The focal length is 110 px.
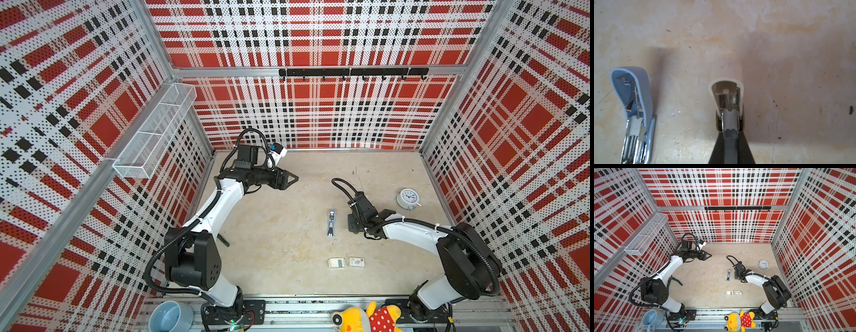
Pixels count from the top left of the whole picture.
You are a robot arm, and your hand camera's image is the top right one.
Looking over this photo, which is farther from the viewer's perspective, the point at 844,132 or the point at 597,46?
the point at 597,46

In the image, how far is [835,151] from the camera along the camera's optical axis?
12.2 cm

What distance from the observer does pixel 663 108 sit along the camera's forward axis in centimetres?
13.9

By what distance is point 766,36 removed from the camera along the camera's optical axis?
5.09 inches

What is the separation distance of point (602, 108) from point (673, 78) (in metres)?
0.095

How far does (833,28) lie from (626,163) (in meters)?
0.267

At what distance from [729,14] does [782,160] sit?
16.8 centimetres

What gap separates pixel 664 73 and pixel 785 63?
144mm

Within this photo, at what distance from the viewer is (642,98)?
0.361ft

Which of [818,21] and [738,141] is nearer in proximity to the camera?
[738,141]

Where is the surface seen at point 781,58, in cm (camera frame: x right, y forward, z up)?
(6.6, 12.8, 2.5)

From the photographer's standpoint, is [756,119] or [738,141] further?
[756,119]

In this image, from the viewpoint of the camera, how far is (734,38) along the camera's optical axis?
0.435 feet

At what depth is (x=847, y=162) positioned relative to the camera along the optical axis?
0.121m

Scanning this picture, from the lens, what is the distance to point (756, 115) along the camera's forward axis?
129mm

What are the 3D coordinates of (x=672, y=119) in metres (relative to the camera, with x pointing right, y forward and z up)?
(-0.062, 0.137, -0.041)

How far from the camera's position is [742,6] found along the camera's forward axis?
13.2 centimetres
